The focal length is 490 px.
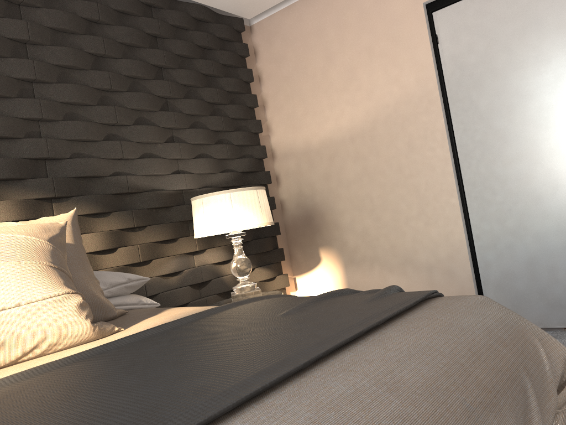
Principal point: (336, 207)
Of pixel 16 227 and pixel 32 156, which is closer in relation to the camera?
pixel 16 227

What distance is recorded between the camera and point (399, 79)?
321cm

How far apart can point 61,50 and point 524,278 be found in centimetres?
288

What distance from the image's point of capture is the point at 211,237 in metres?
3.22

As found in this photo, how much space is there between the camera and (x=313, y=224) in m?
3.74

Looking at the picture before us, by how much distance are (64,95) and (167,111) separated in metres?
0.63

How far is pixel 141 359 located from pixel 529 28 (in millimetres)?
2670

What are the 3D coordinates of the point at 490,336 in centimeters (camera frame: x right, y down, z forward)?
(36, 30, 112)

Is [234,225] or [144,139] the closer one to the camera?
[234,225]

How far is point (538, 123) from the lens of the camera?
2.79m

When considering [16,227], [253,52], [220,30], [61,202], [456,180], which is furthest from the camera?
[253,52]

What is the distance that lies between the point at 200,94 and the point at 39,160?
1.18 metres

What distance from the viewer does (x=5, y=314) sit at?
1.25 metres

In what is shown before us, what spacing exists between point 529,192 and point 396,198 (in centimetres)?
85

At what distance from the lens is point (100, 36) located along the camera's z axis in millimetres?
2800

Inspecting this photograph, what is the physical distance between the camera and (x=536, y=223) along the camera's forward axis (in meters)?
2.84

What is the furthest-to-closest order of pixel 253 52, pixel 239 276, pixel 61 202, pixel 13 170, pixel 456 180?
pixel 253 52, pixel 456 180, pixel 239 276, pixel 61 202, pixel 13 170

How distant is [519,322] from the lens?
129cm

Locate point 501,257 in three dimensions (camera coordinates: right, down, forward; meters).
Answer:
(1.01, 0.31, 2.98)

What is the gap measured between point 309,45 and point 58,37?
5.47 ft

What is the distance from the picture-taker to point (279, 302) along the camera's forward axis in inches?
57.5

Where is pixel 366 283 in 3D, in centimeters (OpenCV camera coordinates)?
(21, 55, 350)
